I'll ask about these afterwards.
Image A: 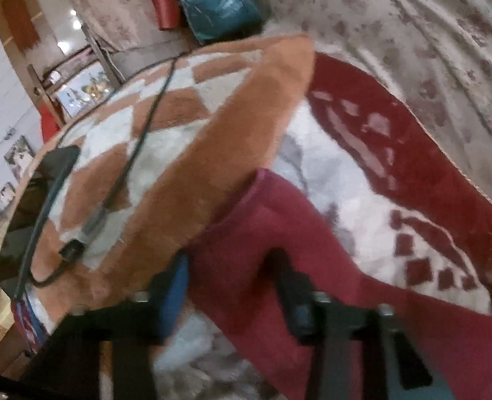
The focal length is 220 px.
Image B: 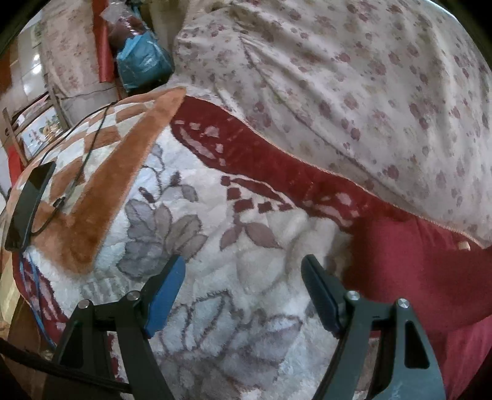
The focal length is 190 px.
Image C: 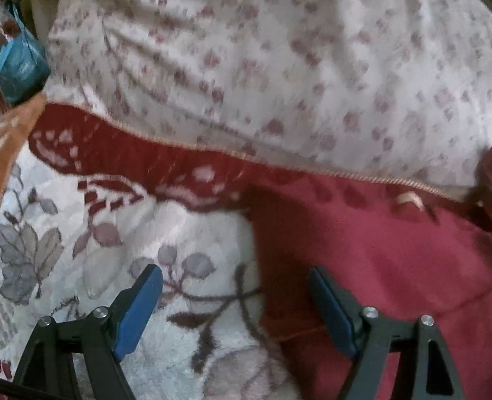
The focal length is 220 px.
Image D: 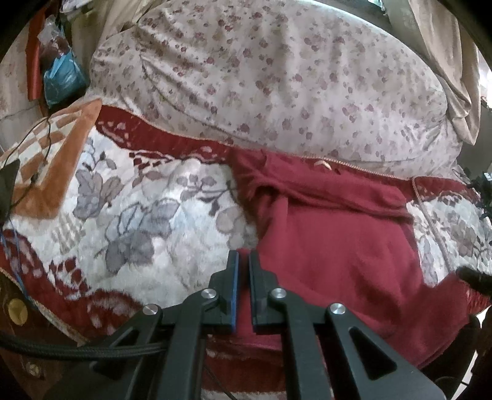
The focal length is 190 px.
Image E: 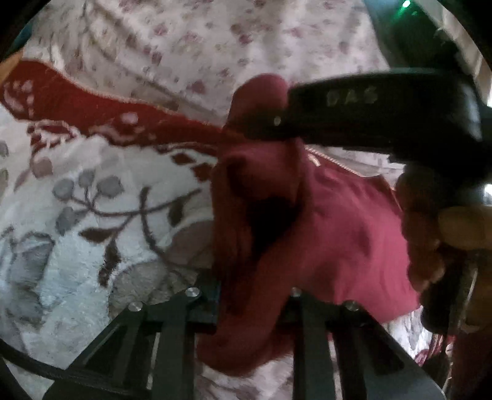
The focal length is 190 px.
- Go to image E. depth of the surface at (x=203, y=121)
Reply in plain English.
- The depth is 28.8 cm.
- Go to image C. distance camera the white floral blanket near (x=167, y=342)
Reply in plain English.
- Roughly 12.4 cm.
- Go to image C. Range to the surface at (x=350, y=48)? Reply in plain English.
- Somewhere near 23.3 cm.
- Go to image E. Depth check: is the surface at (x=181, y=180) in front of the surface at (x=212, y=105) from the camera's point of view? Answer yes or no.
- Yes
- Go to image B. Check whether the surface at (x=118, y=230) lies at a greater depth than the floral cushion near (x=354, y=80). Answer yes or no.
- No
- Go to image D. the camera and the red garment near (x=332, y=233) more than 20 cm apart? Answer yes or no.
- Yes
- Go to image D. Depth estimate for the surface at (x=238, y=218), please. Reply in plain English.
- It's about 27.4 cm away.
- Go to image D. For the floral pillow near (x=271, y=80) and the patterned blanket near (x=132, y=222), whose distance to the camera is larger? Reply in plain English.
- The floral pillow is further away.
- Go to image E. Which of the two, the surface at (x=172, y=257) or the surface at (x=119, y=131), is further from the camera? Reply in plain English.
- The surface at (x=119, y=131) lies farther out.
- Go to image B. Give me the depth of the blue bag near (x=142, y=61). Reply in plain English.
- I'd say 47.6 cm.
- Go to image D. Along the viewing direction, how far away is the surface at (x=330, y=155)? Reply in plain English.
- Its depth is about 47.6 cm.
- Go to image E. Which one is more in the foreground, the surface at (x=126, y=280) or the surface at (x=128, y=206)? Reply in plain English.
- The surface at (x=126, y=280) is closer.
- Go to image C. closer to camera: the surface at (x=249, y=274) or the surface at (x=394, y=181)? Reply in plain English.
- That's the surface at (x=249, y=274).
